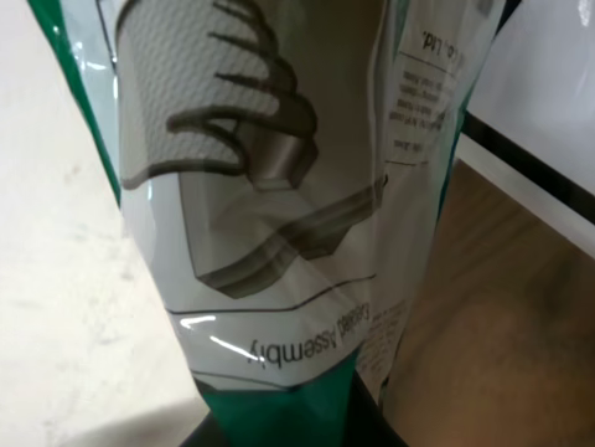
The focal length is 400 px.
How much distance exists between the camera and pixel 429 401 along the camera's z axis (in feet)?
0.721

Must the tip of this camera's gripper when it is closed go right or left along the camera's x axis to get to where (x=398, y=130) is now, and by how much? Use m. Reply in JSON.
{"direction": "right", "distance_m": 0.025}

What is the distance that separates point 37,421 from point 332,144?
373 millimetres

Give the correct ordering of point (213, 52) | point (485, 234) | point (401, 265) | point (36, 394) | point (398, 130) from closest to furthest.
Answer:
point (213, 52)
point (398, 130)
point (401, 265)
point (485, 234)
point (36, 394)

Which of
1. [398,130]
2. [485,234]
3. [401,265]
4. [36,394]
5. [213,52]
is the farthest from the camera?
[36,394]

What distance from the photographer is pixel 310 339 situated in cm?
6.5

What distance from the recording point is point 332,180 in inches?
2.68

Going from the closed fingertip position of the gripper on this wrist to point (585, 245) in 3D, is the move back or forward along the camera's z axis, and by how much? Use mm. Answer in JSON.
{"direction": "forward", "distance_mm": 22}

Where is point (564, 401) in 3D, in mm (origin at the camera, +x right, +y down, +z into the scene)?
(113, 75, 169)

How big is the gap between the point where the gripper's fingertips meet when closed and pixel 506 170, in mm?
93

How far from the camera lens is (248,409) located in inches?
2.52

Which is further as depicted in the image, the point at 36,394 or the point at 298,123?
the point at 36,394

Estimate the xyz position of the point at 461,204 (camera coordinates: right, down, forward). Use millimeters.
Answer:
(95, -11, 233)

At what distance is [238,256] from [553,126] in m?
0.112

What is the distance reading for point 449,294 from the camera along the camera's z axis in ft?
0.738

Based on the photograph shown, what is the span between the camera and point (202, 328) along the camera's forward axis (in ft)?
0.209

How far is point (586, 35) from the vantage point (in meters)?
0.118

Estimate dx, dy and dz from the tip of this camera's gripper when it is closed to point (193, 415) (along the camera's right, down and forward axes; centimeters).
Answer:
(-9.7, 14.8, 28.5)

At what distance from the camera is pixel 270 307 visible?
0.064 m

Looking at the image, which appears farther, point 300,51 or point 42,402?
point 42,402

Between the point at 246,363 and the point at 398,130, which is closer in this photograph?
the point at 246,363

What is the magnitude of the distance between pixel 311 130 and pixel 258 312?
30mm

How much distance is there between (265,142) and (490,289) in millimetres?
186

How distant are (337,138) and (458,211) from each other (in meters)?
0.187

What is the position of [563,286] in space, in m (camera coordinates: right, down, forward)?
(0.120, 0.028, 0.180)

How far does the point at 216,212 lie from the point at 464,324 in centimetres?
19.3

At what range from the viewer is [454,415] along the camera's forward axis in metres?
0.206
